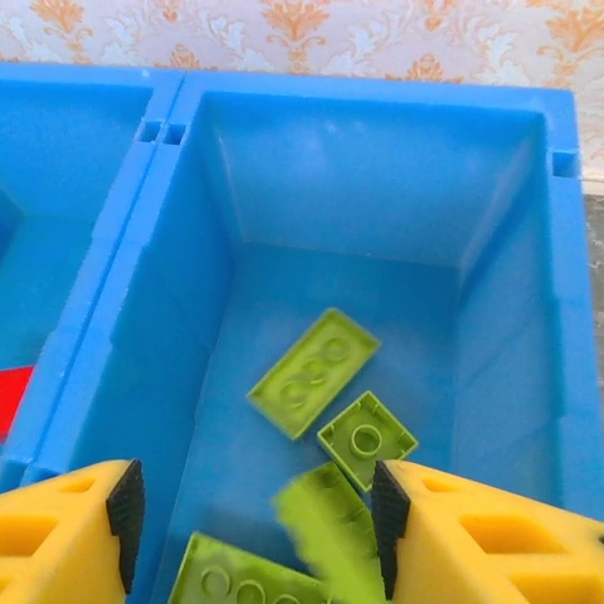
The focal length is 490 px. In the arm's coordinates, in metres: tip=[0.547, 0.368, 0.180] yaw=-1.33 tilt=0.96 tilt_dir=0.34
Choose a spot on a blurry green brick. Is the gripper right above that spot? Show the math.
Blurry green brick: pixel (332, 535)
Where the gripper would land: (298, 526)
Gap right in the image ≈ 0.014 m
Gap up in the image ≈ -0.003 m
Image right, in the arm's axes = (cos(yaw), sin(yaw)) = (cos(-1.33), sin(-1.33)) = (0.238, -0.971)
Image up, in the arm's axes = (-sin(yaw), cos(yaw)) = (0.971, 0.238)
Move = gap right × image right + gap up × image up = 0.014 × (0.238, -0.971) + (-0.003) × (0.971, 0.238) = (0.000, -0.014) m
Target = tip + move = (0.547, 0.368) + (0.000, -0.014) = (0.547, 0.354) m
Length of the move = √(0.000² + (-0.014)²) = 0.014 m
Lined up (within 0.02 m)? 0.014 < 0.02, so yes
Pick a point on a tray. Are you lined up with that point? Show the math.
Tray: pixel (164, 151)
Where the gripper would land: (298, 526)
Gap right in the image ≈ -0.041 m
Gap up in the image ≈ 0.127 m
Image right, in the arm's axes = (cos(yaw), sin(yaw)) = (cos(-1.33), sin(-1.33)) = (0.238, -0.971)
Image up, in the arm's axes = (-sin(yaw), cos(yaw)) = (0.971, 0.238)
Move = gap right × image right + gap up × image up = -0.041 × (0.238, -0.971) + 0.127 × (0.971, 0.238) = (0.114, 0.070) m
Target = tip + move = (0.547, 0.368) + (0.114, 0.070) = (0.661, 0.438) m
Length of the move = √(0.114² + 0.070²) = 0.134 m
Lined up (within 0.02 m)? 0.134 ≥ 0.02, so no
